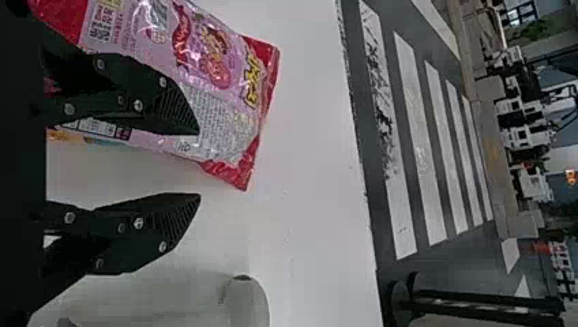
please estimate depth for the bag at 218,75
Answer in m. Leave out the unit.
0.277
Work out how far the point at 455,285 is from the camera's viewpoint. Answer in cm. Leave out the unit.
310.4
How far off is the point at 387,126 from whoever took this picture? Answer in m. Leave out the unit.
2.559
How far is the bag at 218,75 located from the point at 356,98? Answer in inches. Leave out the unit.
81.1
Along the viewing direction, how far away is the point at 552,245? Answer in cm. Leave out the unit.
1059.5
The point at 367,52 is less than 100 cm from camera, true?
no
